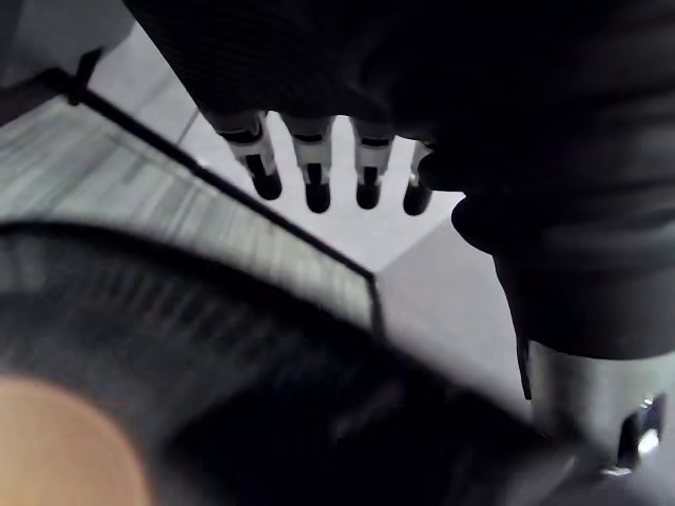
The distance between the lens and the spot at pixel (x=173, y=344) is 168 mm.
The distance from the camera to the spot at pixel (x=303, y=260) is 1171 mm.
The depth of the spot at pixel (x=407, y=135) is 67 mm.
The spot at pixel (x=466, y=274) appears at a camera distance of 1024 mm.
